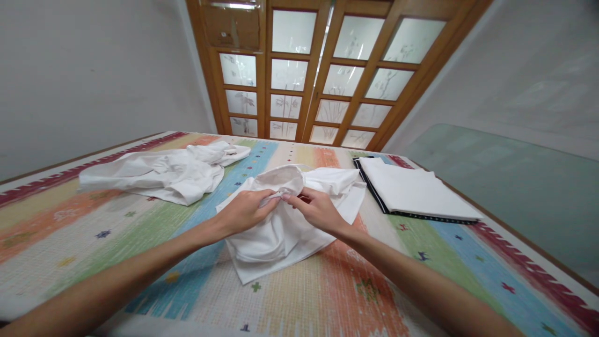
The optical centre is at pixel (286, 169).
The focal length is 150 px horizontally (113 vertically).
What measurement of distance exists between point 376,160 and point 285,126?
1.828 metres

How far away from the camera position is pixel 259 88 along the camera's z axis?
1812 mm

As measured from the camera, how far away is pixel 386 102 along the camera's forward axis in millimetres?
1789

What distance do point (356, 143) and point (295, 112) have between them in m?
1.117

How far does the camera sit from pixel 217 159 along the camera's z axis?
1.709 feet

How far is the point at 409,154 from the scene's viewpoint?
1.818 metres

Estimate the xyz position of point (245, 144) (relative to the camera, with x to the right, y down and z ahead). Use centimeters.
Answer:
(-22.4, -18.5, 79.9)

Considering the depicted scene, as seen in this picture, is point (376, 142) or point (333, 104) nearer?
point (333, 104)

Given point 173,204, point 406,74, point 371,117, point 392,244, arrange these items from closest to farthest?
point 392,244
point 173,204
point 406,74
point 371,117

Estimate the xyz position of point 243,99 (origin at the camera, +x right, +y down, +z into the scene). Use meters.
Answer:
(-0.570, -1.236, 1.935)

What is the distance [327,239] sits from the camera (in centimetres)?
32.1

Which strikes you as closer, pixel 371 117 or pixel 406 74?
pixel 406 74

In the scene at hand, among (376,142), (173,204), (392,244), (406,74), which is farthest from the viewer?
(376,142)

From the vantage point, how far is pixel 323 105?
6.191 feet

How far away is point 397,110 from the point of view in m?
1.787

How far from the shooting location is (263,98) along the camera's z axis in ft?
6.191

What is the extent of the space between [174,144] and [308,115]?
1732 millimetres

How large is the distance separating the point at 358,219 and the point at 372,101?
2118 mm

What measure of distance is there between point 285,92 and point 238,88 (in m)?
0.585

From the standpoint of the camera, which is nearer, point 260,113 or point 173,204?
point 173,204

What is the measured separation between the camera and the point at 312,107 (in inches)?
75.84

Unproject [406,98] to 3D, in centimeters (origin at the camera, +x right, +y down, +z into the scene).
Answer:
(136.5, -108.1, 165.8)

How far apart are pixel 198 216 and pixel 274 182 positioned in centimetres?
22.4
